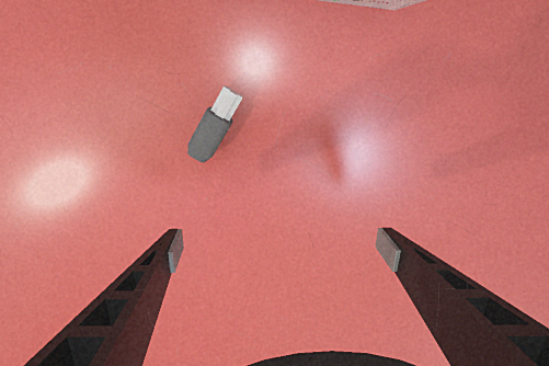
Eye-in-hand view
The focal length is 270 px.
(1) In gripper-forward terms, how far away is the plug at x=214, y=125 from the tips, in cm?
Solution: about 3 cm
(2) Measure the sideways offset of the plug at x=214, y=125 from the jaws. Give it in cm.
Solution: left by 3 cm
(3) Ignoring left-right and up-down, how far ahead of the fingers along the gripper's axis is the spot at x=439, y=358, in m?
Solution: about 0.04 m
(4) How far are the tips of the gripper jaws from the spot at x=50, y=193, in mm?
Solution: about 157 mm
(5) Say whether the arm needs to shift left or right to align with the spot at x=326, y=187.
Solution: right
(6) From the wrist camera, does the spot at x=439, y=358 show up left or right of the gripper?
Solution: right
